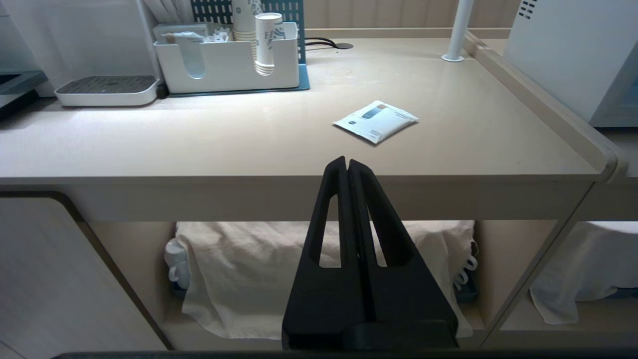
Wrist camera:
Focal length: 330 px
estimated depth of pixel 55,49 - 642 mm
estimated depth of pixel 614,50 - 473 mm
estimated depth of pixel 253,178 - 461 mm
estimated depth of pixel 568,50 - 561 mm
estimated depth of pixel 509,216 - 516 mm
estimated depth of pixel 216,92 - 678 mm
